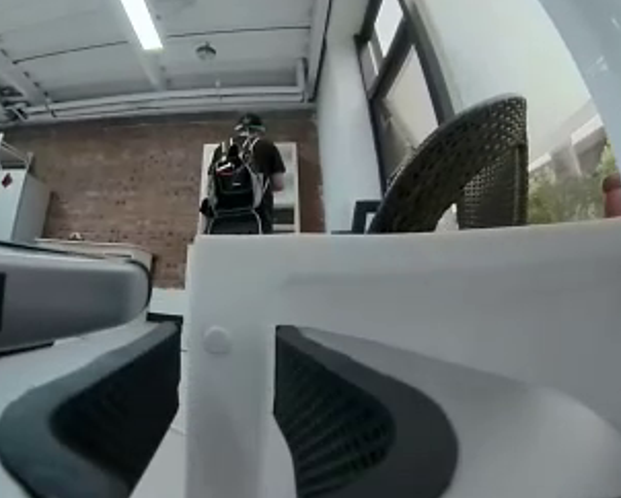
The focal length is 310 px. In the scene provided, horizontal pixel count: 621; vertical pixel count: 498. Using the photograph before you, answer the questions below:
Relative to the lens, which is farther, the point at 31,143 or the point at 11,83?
the point at 31,143

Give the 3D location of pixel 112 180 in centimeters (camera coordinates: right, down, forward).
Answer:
(-236.4, -75.9, 315.7)

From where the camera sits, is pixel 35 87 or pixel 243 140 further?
pixel 35 87

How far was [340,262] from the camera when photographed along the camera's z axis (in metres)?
0.107

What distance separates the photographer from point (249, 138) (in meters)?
1.874

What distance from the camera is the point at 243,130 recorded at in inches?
75.06

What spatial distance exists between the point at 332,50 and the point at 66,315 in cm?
304.5

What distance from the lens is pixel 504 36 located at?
0.982 meters

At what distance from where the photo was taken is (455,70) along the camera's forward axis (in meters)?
1.363

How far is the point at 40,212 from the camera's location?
9.451 ft

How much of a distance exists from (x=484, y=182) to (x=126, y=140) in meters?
3.931

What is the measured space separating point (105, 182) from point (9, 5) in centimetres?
230.3

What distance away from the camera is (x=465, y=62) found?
1.271 metres

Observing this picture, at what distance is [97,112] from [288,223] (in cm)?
284.4

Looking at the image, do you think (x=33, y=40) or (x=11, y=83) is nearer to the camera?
(x=33, y=40)

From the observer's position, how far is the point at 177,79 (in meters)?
3.137

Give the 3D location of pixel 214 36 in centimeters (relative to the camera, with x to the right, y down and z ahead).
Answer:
(-89.9, -215.1, 256.0)

